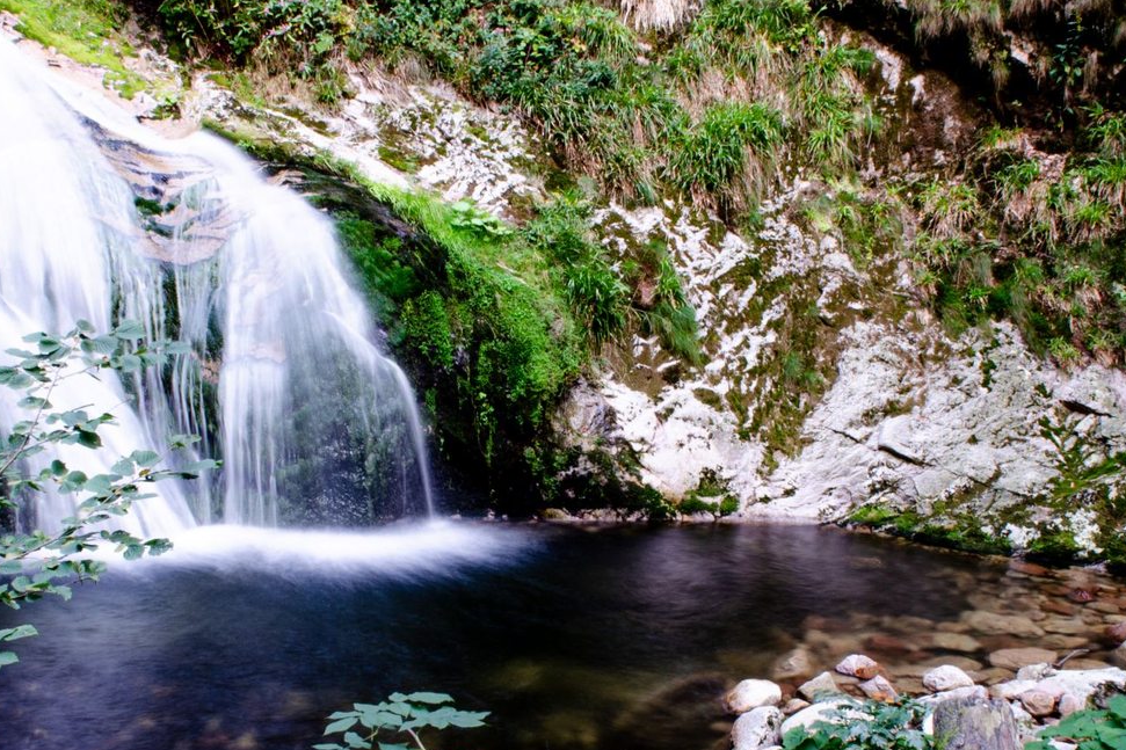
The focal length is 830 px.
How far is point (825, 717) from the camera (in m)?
3.428
